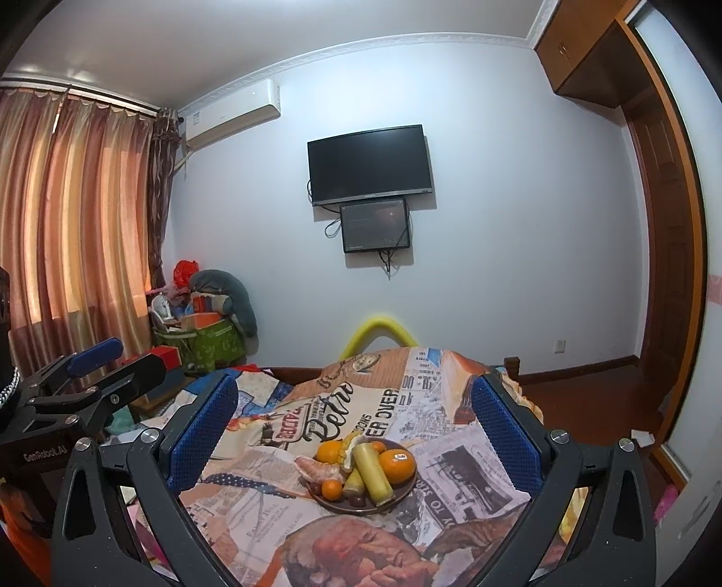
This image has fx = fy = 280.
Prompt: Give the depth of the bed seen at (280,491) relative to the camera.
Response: The photo places the bed seen at (280,491) at a depth of 0.38 m.

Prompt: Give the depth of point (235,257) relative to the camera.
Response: The photo places point (235,257) at a depth of 1.90 m.

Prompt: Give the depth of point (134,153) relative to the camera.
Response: The photo places point (134,153) at a depth of 1.50 m.

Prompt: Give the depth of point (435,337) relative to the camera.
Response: The photo places point (435,337) at a depth of 1.69 m.

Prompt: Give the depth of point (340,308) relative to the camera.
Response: The photo places point (340,308) at a depth of 1.79 m.

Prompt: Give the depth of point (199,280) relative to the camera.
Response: The photo places point (199,280) at a depth of 1.79 m.

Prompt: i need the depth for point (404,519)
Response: From the viewpoint of this photo, point (404,519) is 0.31 m away.

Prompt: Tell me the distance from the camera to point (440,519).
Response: Point (440,519) is at a depth of 0.30 m.

